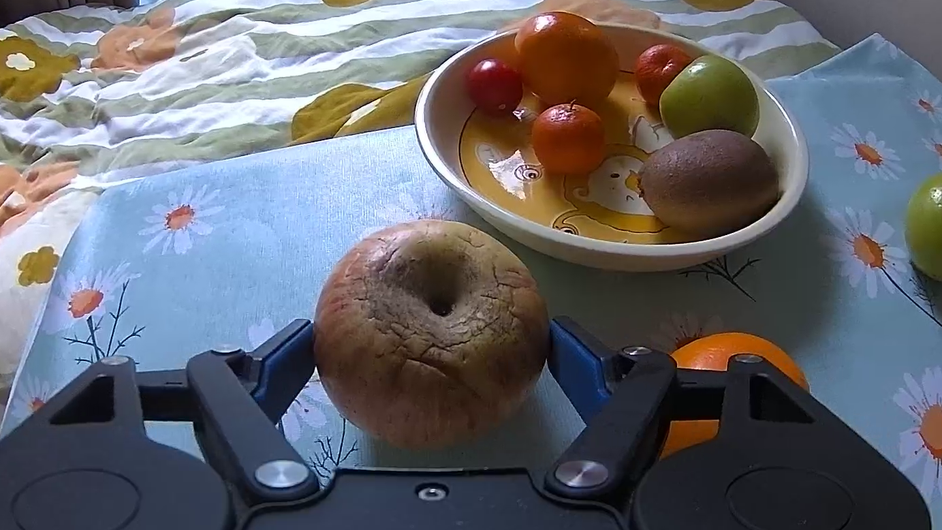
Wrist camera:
Input: A gripper sweeps horizontally across the image from the left edge to the right edge. Which does it pass first, the wrinkled brown apple or the kiwi?
Output: the wrinkled brown apple
Input: If the picture were mirrored top-to-bottom, would the kiwi then sit nearer the top edge than the wrinkled brown apple?
Output: no
Input: The arm sets a ruler down so it separates the wrinkled brown apple from the kiwi. Which side of the ruler is the kiwi on in the image, left or right?
Output: right
Input: Which way must the camera pan, left or right, for the light blue daisy-print cloth located at [176, 264] to leave the frame without ever passing the middle?
Output: right
